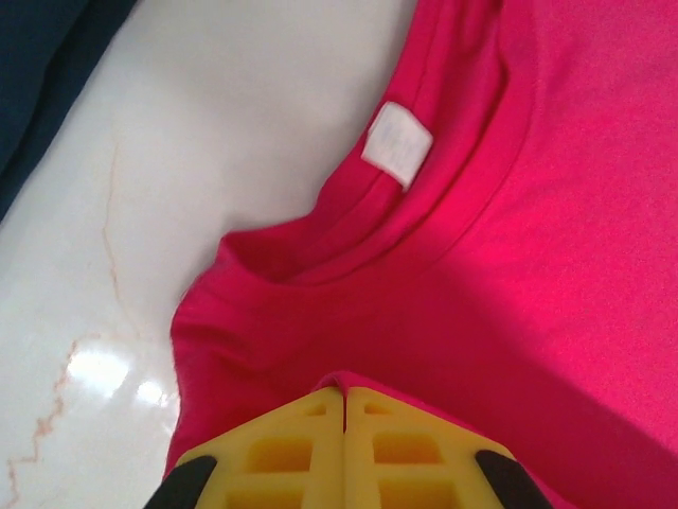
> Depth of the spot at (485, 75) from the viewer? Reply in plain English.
That's 173mm.
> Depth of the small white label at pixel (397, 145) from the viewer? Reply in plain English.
About 169mm.
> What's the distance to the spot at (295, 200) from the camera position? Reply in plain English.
178mm or so.
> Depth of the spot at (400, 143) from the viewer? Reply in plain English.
It's 169mm away.
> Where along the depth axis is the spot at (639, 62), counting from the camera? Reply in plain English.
About 190mm from the camera.
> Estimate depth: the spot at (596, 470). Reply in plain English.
I'd estimate 205mm.
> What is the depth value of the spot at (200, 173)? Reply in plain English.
That's 169mm.
